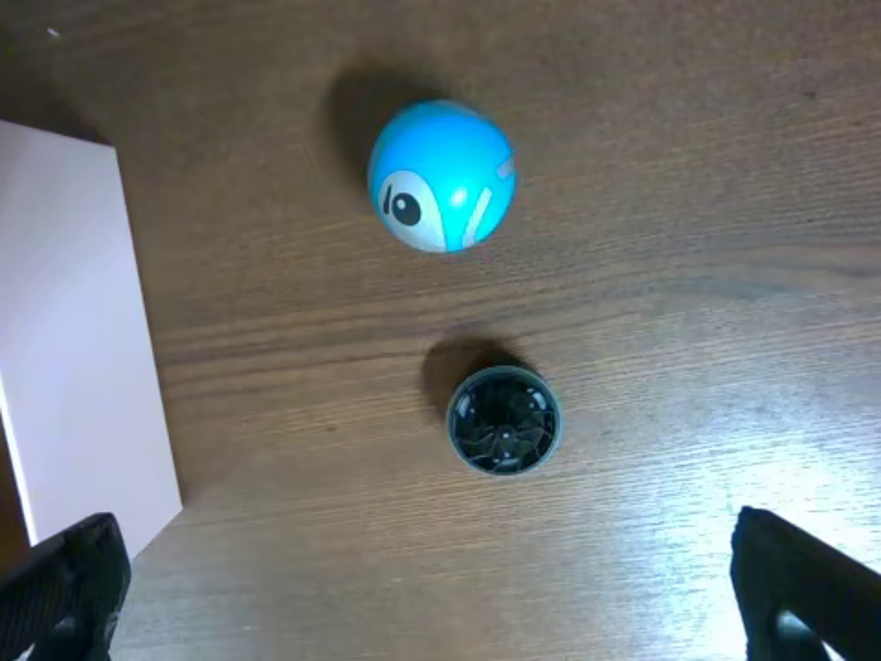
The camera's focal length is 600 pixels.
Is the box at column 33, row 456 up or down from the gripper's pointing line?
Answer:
down
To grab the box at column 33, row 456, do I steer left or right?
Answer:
left
